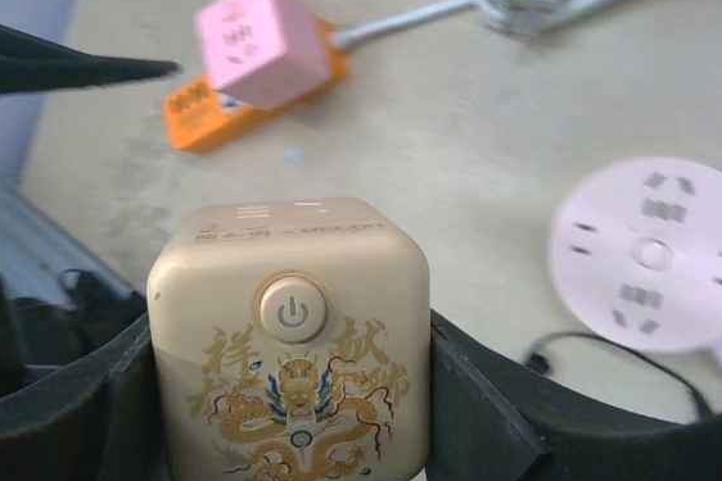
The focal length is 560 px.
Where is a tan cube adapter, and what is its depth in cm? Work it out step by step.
Location: (288, 285)
Opposite edges: (156, 361), (429, 335)
Size in the image = sqrt((429 - 156)**2 + (361 - 335)**2) = 274 px
Physical size ~ 5.5 cm
Distance from the camera = focal length * physical size / size in the image = 560 * 5.5 / 274 = 11.2 cm
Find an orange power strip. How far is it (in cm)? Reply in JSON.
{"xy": [208, 118], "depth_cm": 44.5}
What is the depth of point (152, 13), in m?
0.530
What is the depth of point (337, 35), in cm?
40.6
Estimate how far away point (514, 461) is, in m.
0.078
